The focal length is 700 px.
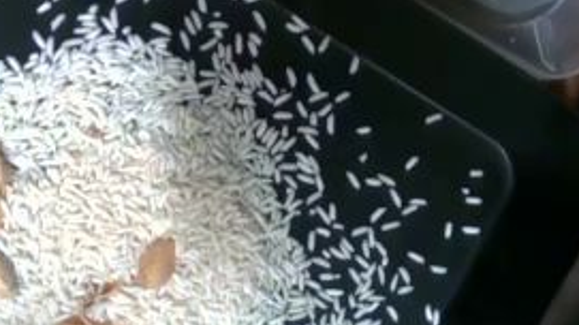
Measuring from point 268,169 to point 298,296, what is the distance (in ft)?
0.148

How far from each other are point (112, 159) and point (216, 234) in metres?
0.042

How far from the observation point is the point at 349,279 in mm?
244

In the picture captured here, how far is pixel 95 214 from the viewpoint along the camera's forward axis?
0.736ft

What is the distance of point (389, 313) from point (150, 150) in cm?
10.2

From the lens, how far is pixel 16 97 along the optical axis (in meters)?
0.223

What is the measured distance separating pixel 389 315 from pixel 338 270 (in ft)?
0.084

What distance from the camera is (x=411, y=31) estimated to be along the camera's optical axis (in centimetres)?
22.4

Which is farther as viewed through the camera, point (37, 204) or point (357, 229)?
point (357, 229)

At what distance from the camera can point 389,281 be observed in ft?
0.812

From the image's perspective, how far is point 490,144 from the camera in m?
0.256

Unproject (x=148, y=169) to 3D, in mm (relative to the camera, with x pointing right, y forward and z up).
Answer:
(-47, 228, -3)

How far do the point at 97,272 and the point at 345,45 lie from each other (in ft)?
0.373

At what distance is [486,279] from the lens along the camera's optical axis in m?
0.250

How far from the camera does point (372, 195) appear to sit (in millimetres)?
246

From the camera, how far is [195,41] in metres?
0.236

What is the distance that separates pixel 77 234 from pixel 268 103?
0.253 ft

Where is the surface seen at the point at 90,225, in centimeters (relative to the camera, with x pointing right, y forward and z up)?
(-6.5, 22.4, -2.1)

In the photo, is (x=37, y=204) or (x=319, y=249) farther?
(x=319, y=249)

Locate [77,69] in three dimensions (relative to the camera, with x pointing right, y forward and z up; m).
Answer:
(-0.069, 0.226, 0.030)
